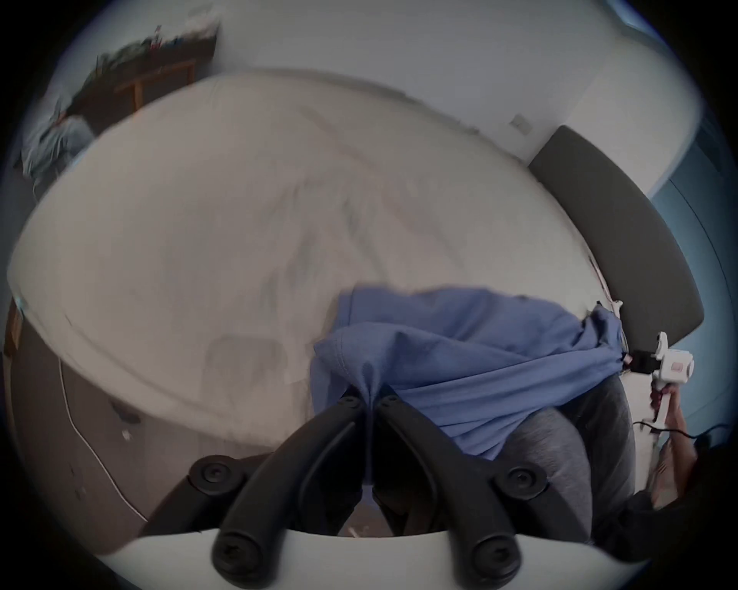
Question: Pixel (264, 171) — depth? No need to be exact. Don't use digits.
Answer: twenty-one centimetres

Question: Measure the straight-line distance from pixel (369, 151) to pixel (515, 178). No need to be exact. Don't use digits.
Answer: seventy-two centimetres

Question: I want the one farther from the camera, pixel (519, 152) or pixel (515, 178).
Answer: pixel (519, 152)

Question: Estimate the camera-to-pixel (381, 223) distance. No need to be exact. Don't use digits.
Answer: twenty-two centimetres

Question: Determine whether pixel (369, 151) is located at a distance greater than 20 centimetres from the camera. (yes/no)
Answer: yes

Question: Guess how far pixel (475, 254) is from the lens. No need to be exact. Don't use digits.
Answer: twenty-five centimetres

